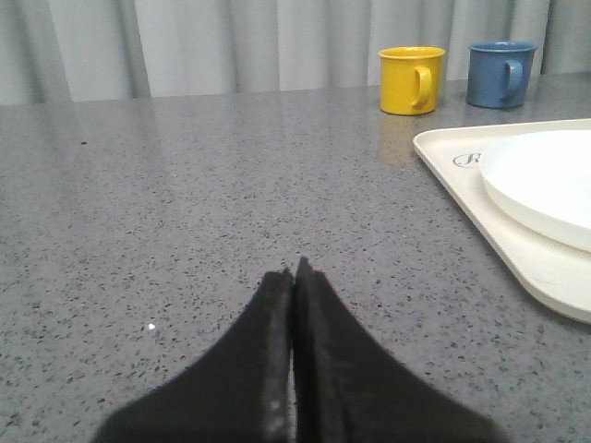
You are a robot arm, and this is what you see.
Of the two, the point at (461, 58) and the tray at (506, 240), the farther is the point at (461, 58).
The direct distance between the point at (547, 327) and the tray at (506, 240) works out to 76 millimetres.
The depth of the point at (577, 85) is 636 millimetres.
The photo places the point at (138, 329) at a depth of 224 millimetres.
The point at (278, 64) sits deeper in the scene than the point at (212, 172), by 279 millimetres.
The camera is separated from the point at (547, 327) by 211 millimetres.
